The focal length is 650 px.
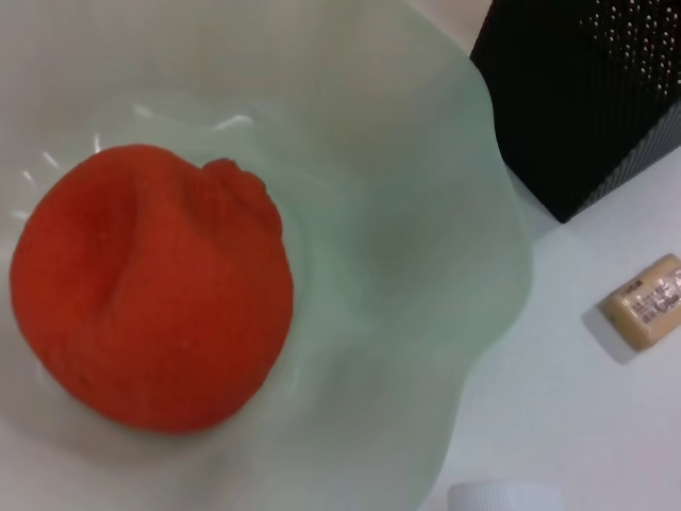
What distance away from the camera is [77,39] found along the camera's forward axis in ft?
0.789

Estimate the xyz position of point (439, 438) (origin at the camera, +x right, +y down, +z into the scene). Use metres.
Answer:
(0.029, 0.049, 0.176)

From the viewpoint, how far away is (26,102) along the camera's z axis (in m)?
0.239

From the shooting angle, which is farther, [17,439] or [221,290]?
[17,439]

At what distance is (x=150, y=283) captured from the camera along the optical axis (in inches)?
6.47

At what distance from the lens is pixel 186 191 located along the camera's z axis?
0.604ft

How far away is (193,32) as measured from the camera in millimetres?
250

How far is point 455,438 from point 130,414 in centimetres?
10.8

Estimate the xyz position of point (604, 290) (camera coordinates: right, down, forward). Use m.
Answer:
(0.103, 0.012, 0.249)

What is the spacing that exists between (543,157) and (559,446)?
106 millimetres

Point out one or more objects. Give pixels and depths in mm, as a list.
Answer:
- pen holder [585,96]: 213 mm

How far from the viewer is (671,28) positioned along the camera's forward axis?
6.85 inches

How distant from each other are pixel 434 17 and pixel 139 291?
0.664 ft

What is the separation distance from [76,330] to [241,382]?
1.85 inches

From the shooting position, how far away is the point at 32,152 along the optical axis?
0.245m

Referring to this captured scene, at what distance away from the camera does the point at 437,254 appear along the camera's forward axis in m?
0.215

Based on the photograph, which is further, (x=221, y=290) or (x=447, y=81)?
(x=447, y=81)
